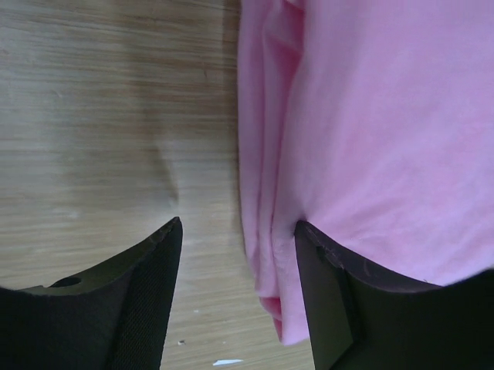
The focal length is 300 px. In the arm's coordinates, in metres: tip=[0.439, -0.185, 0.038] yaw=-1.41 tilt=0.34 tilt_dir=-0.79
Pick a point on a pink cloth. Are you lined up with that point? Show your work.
Pink cloth: at (366, 95)
Spot straight below the gripper: (231, 198)
Gap right in the image ≈ 0.060 m
Gap up in the image ≈ 0.056 m
Image right, in the arm's axes = (cos(yaw), sin(yaw)) = (cos(-1.41), sin(-1.41)) = (0.160, -0.987)
Image up, in the arm's axes = (-sin(yaw), cos(yaw)) = (0.987, 0.160)
Move = gap right × image right + gap up × image up = 0.060 × (0.160, -0.987) + 0.056 × (0.987, 0.160) = (0.065, -0.050) m
Goal = tip + move = (0.439, -0.185) + (0.065, -0.050) = (0.504, -0.235) m
Length of the move = √(0.065² + (-0.050)²) = 0.082 m
Lined up (within 0.02 m)? 0.082 ≥ 0.02, so no
